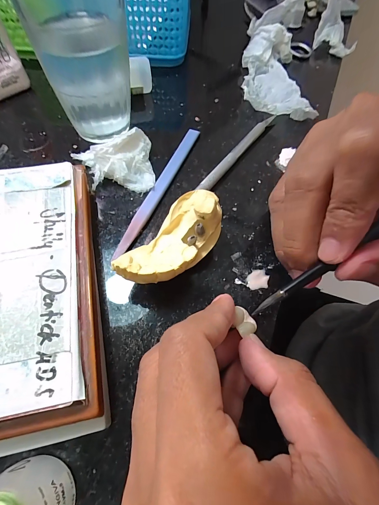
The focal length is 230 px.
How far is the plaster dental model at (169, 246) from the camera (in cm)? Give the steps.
Opposite edges: (124, 279), (215, 193)
True span ~ 6.9 cm
Span in pixels = sqrt((215 - 124)**2 + (279 - 193)**2) = 125 px
Depth = focal length * true span / span in pixels = 230 * 6.9 / 125 = 12.7 cm
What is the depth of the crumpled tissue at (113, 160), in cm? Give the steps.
Opposite edges: (71, 156), (149, 156)
True span ~ 5.6 cm
Span in pixels = 149 - 71 = 78 px
Depth = focal length * true span / span in pixels = 230 * 5.6 / 78 = 16.5 cm
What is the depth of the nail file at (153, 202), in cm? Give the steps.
Opposite edges: (194, 130), (116, 258)
True span ~ 10.8 cm
Span in pixels = sqrt((194 - 116)**2 + (258 - 130)**2) = 150 px
Depth = focal length * true span / span in pixels = 230 * 10.8 / 150 = 16.6 cm
